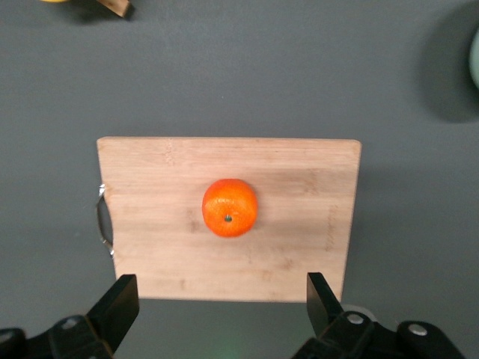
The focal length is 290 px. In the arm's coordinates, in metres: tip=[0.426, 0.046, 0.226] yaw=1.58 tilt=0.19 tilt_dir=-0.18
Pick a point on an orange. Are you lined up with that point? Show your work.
Orange: at (230, 202)
Going straight down, the gripper lands at: (237, 196)
Error right in the image ≈ -0.009 m
Error up in the image ≈ -0.005 m
Image right, in the arm's axes = (cos(yaw), sin(yaw)) = (cos(1.58), sin(1.58)) = (-0.009, 1.000)
Image up, in the arm's axes = (-sin(yaw), cos(yaw)) = (-1.000, -0.009)
Move = error right · image right + error up · image up = -0.009 · (-0.009, 1.000) + (-0.005) · (-1.000, -0.009) = (0.005, -0.009) m
Goal = tip + move = (0.426, 0.046) + (0.005, -0.009) = (0.431, 0.037) m
Length of the move = √(0.005² + (-0.009)²) = 0.010 m
Lined up (within 0.02 m)? 0.010 < 0.02, so yes
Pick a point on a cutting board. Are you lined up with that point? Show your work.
Cutting board: at (157, 179)
Going straight down, the gripper lands at: (237, 196)
Error right in the image ≈ -0.108 m
Error up in the image ≈ 0.008 m
Image right, in the arm's axes = (cos(yaw), sin(yaw)) = (cos(1.58), sin(1.58)) = (-0.009, 1.000)
Image up, in the arm's axes = (-sin(yaw), cos(yaw)) = (-1.000, -0.009)
Move = error right · image right + error up · image up = -0.108 · (-0.009, 1.000) + 0.008 · (-1.000, -0.009) = (-0.007, -0.108) m
Goal = tip + move = (0.426, 0.046) + (-0.007, -0.108) = (0.419, -0.062) m
Length of the move = √((-0.007)² + (-0.108)²) = 0.108 m
Lined up (within 0.02 m)? 0.108 ≥ 0.02, so no
